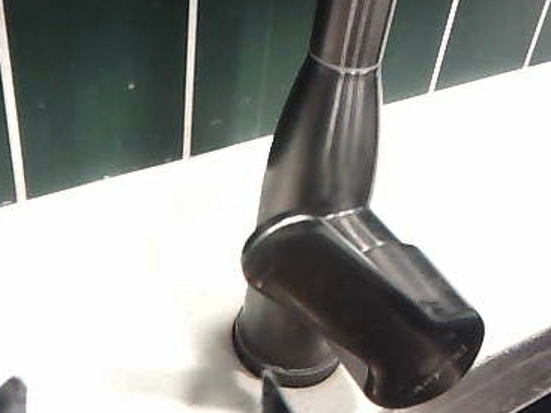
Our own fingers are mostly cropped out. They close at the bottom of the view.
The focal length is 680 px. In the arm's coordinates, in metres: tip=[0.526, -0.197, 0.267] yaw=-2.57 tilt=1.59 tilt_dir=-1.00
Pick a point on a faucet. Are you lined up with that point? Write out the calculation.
Faucet: at (340, 292)
Going straight down, the gripper lands: below the image
Gap right in the image ≈ 0.042 m
Gap up in the image ≈ 0.065 m
Image right, in the arm's axes = (cos(yaw), sin(yaw)) = (cos(-2.57), sin(-2.57)) = (-0.841, -0.541)
Image up, in the arm's axes = (-sin(yaw), cos(yaw)) = (0.541, -0.841)
Move = gap right × image right + gap up × image up = 0.042 × (-0.841, -0.541) + 0.065 × (0.541, -0.841) = (0.000, -0.077) m
Target = tip + move = (0.526, -0.197) + (0.000, -0.077) = (0.526, -0.274) m
Distance to move = √(0.000² + (-0.077)²) = 0.077 m
Lined up (within 0.02 m)? 0.077 ≥ 0.02, so no
